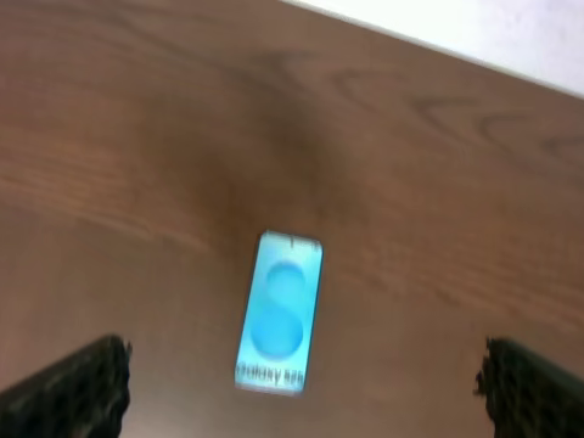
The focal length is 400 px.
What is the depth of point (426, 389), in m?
0.410
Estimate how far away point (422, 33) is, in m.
0.535
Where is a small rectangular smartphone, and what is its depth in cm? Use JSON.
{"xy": [273, 354], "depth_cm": 38.1}
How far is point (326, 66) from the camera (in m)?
0.505
